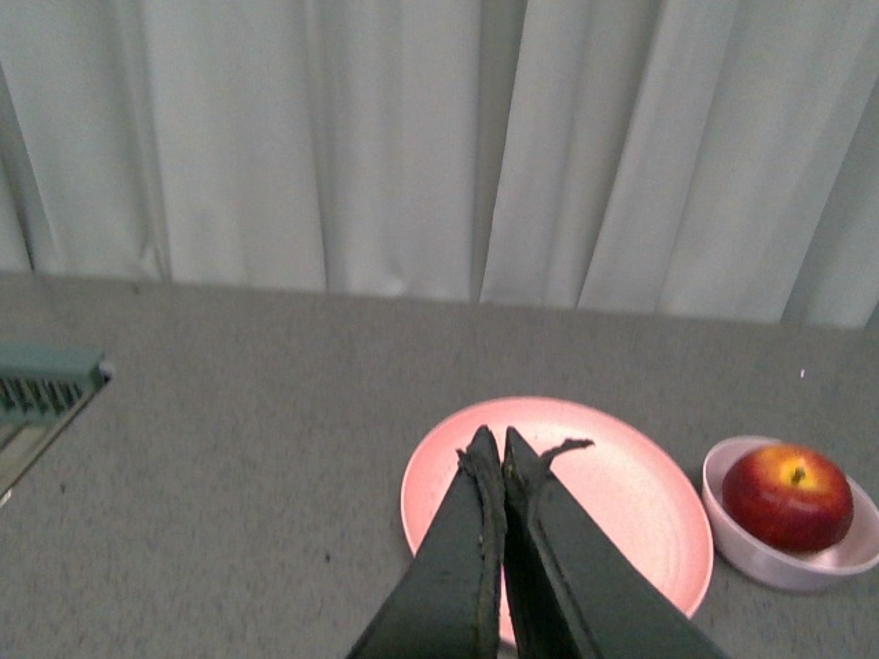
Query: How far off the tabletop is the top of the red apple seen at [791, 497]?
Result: 8 centimetres
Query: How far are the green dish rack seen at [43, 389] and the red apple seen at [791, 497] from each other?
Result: 70 centimetres
